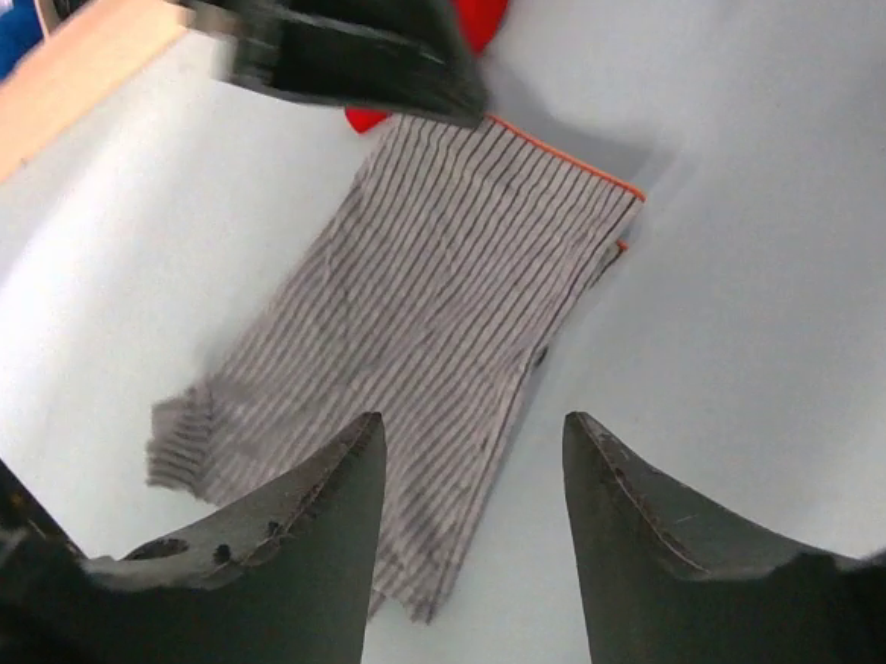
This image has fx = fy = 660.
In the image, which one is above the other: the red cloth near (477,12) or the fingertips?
In the image, the red cloth near (477,12) is above the fingertips.
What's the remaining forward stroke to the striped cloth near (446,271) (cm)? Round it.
Roughly 18 centimetres.
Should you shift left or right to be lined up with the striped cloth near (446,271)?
That's left.
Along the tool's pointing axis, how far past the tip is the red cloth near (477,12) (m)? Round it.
Around 0.29 metres forward.
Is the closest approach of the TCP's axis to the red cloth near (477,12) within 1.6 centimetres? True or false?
False.
